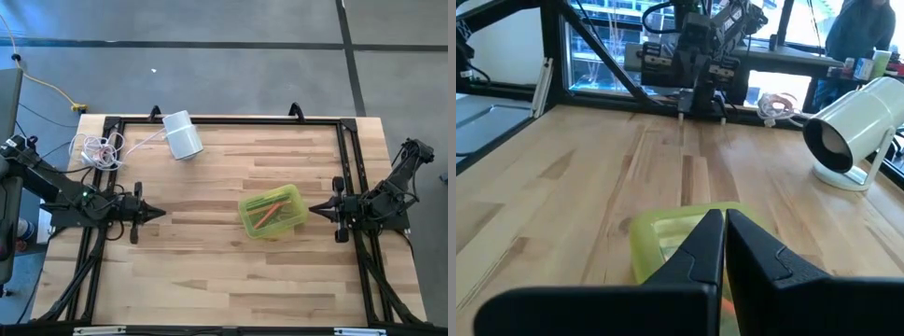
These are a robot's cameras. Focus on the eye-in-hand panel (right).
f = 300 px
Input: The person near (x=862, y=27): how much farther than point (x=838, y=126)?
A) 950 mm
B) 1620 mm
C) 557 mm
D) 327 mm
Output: B) 1620 mm
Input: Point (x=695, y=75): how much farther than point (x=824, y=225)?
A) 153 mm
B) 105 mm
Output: A) 153 mm
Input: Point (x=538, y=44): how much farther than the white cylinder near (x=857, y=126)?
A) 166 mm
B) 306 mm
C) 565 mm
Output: B) 306 mm
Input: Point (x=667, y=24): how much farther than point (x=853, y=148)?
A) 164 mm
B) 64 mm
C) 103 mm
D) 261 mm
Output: A) 164 mm
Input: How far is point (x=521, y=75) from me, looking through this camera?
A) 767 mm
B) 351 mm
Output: A) 767 mm
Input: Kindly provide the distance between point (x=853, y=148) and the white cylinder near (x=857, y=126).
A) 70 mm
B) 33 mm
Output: B) 33 mm
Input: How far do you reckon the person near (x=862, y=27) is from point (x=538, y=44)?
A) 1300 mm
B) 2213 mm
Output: B) 2213 mm
